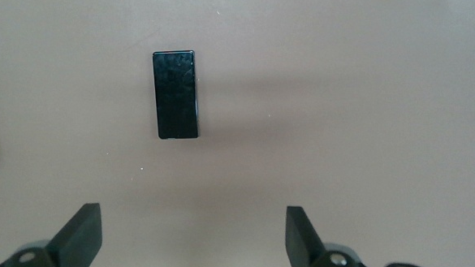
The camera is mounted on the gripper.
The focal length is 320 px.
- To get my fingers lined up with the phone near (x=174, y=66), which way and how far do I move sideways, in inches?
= left: 2.3
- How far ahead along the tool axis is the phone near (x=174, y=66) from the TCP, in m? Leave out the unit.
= 0.396
